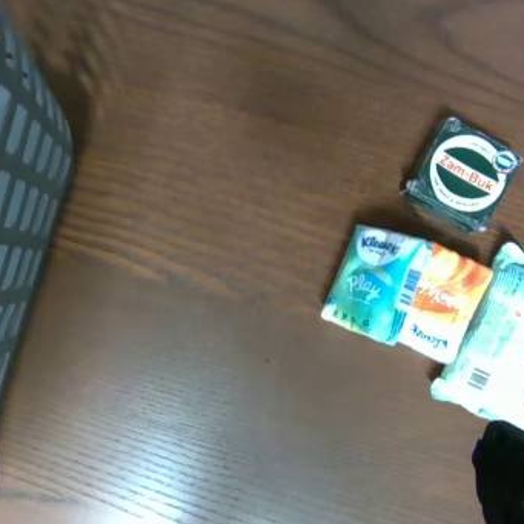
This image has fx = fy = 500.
- Was the camera aimed too far right to have the small green packet at (469,165) centred?
= no
- Turning the photo upside down by spinning it 180 degrees, on which side would the snack bag at (497,380) appear, right or left?
= left
